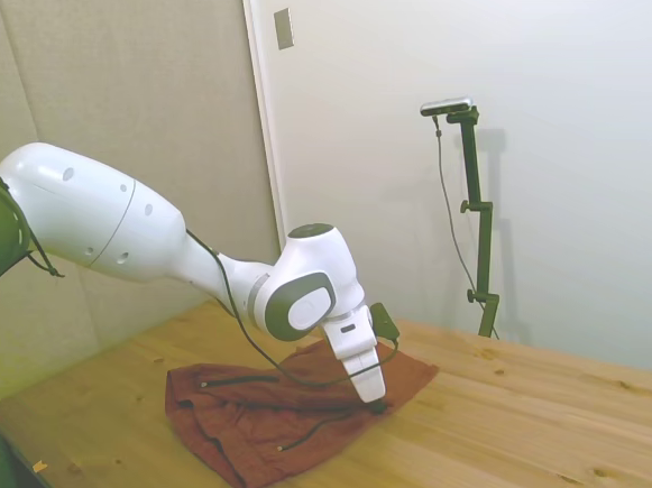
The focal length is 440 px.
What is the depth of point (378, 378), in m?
0.621
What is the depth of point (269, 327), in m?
0.578
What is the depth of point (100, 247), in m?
0.436
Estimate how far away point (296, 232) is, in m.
0.629
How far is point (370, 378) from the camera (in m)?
0.620
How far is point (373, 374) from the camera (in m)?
0.619
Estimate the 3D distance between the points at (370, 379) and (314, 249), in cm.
20.2
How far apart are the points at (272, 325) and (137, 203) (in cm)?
23.4
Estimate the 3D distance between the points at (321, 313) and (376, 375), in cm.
12.3
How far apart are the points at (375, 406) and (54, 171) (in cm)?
58.0
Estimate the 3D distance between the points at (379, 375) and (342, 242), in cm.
19.5
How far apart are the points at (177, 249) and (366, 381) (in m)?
0.324
